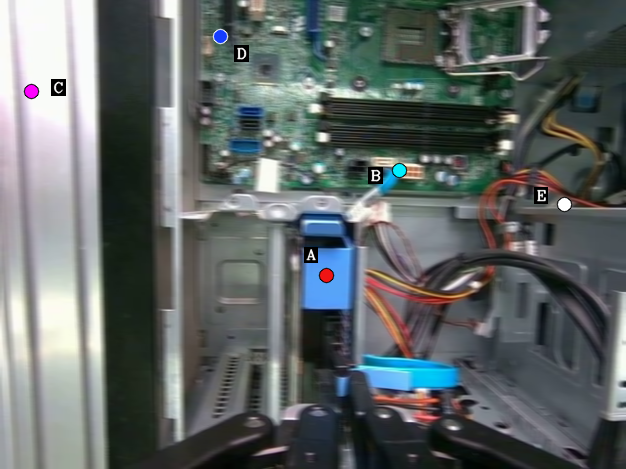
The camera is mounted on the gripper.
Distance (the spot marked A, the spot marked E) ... 8.7 inches
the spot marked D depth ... 11.3 inches
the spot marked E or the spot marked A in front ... The spot marked A
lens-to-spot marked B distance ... 11.7 inches
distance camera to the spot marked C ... 11.6 inches
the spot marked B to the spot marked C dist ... 11.4 inches
